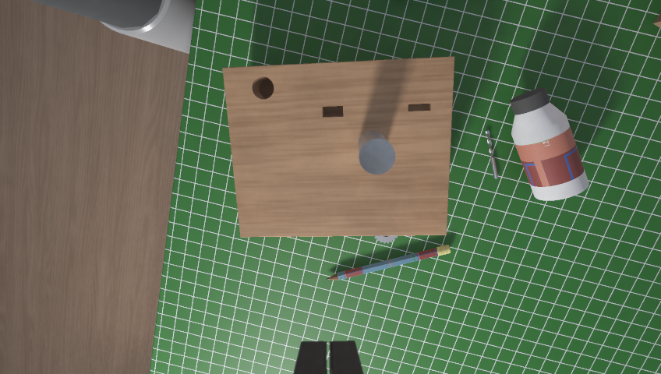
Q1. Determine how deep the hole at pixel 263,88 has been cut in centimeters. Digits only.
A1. 2.3

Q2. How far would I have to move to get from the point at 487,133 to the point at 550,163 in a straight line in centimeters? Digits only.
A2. 6.4

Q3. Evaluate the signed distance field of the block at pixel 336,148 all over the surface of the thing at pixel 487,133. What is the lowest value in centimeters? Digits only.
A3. 5.4

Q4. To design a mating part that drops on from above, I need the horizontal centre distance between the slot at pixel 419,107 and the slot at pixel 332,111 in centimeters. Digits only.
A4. 7.0

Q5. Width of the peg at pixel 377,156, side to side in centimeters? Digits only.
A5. 2.3

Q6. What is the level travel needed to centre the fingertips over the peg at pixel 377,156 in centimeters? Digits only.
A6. 6.5

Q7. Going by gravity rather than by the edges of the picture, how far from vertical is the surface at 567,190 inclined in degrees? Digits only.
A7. 80

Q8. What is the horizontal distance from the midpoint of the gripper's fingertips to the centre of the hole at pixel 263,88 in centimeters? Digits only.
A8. 12.6

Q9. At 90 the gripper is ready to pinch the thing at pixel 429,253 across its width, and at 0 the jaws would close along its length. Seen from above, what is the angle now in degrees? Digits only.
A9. 17

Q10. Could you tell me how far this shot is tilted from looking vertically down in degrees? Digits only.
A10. 14

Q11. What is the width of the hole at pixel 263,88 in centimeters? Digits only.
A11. 1.8

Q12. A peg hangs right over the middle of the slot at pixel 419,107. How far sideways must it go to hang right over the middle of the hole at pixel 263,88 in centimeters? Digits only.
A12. 12.8

